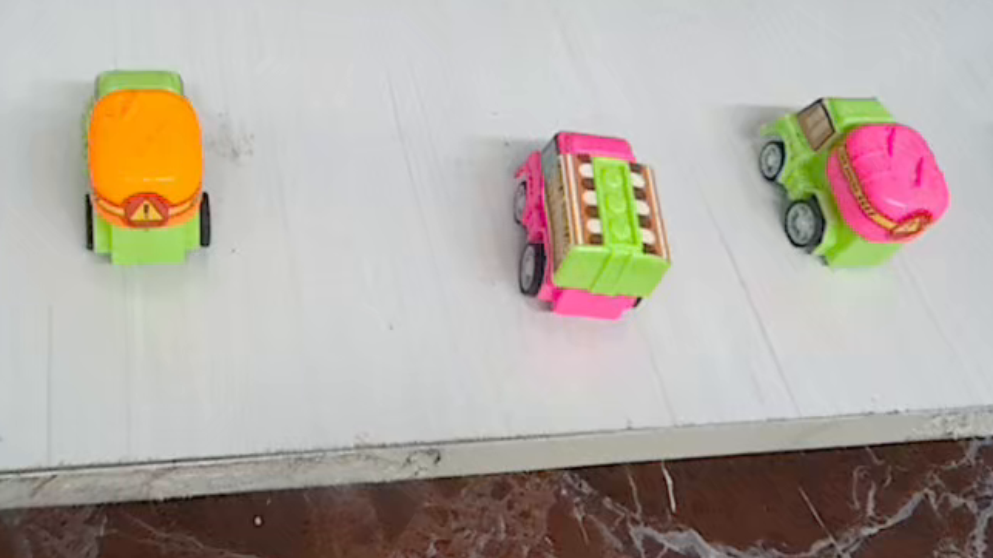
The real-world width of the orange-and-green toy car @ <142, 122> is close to 2.5cm.
